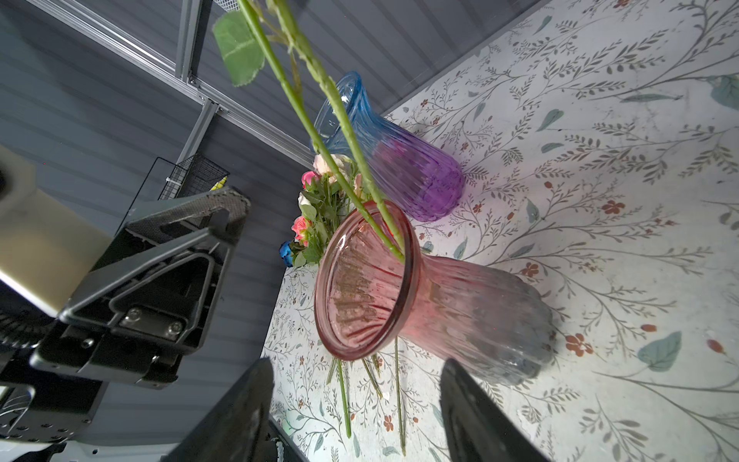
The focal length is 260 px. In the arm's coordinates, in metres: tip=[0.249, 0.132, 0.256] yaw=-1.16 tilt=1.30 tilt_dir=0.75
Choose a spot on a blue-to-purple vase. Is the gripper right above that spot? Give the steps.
Blue-to-purple vase: pixel (399, 160)
Where the gripper would land: (573, 412)
Error right in the image ≈ -0.041 m
Error up in the image ≈ 0.246 m
Image right, in the arm's axes = (cos(yaw), sin(yaw)) = (cos(-1.16), sin(-1.16)) = (0.399, -0.917)
Image up, in the arm's axes = (-sin(yaw), cos(yaw)) = (0.917, 0.399)
Move = error right × image right + error up × image up = -0.041 × (0.399, -0.917) + 0.246 × (0.917, 0.399) = (0.209, 0.136) m
Target = tip + move = (0.249, 0.132) + (0.209, 0.136) = (0.458, 0.268) m
Length of the move = √(0.209² + 0.136²) = 0.249 m
Lined up (within 0.02 m)? 0.249 ≥ 0.02, so no
